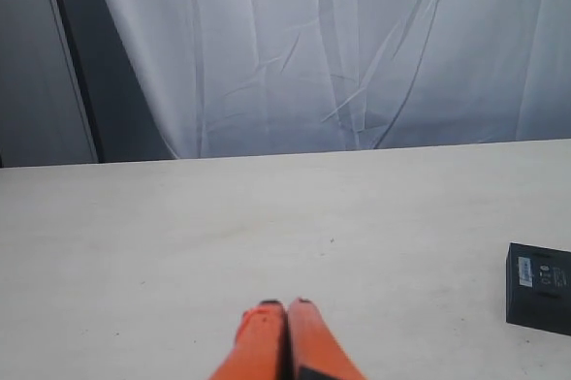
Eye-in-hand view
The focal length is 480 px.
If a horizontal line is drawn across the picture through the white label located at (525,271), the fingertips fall below it.
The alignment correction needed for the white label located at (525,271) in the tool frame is 20 centimeters right and 12 centimeters down.
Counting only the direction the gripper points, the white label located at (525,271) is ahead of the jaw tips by 26 centimeters.
